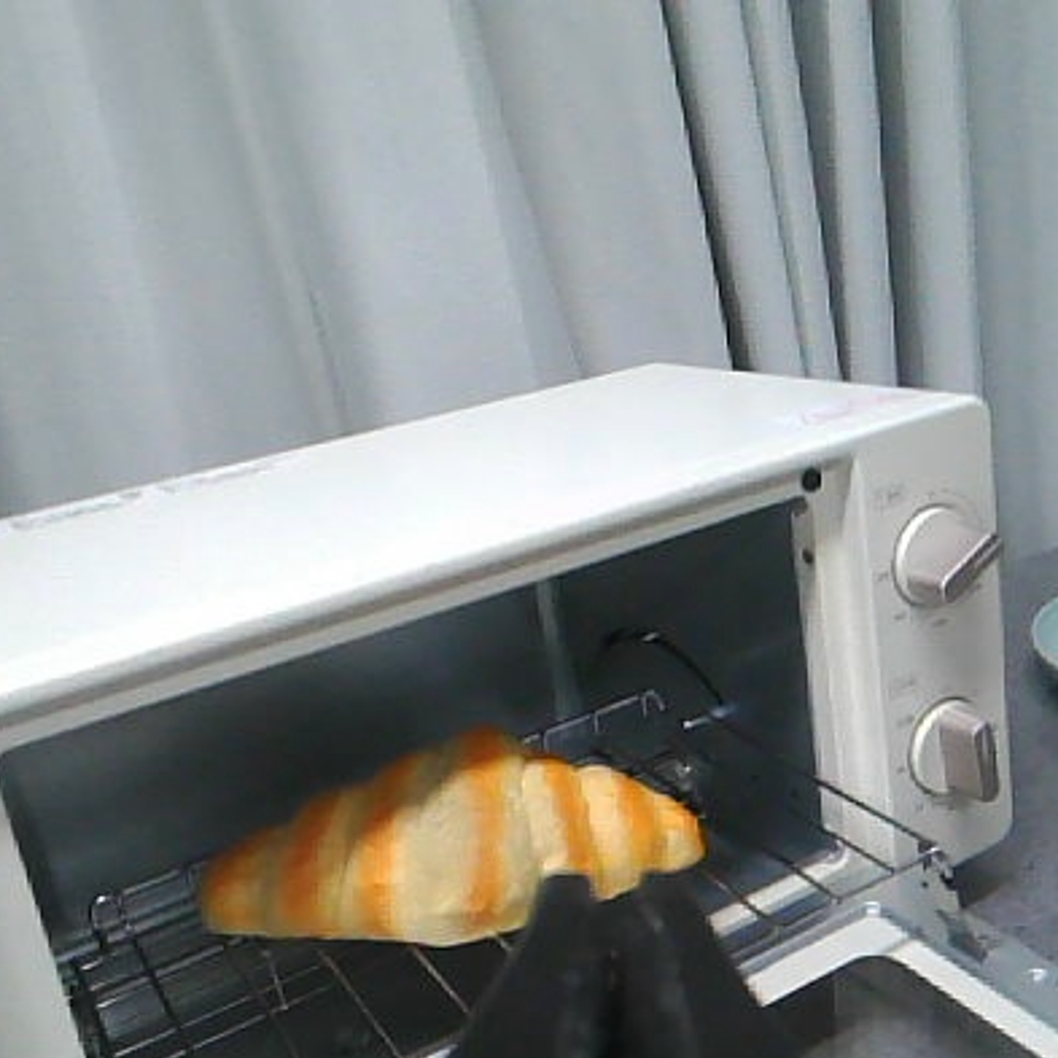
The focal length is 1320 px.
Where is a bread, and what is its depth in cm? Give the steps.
Location: (434, 849)
Edges: (206, 922), (636, 783)
Apparent size = sqrt((636 - 206)^2 + (922 - 783)^2) = 452 px
Physical size: about 14.4 cm
Depth = focal length * physical size / apparent size = 1320 * 14.4 / 452 = 42.1 cm
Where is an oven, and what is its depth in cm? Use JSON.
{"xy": [714, 585], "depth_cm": 51.8}
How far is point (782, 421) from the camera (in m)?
0.44
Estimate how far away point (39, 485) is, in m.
0.63
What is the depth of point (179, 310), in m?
0.59
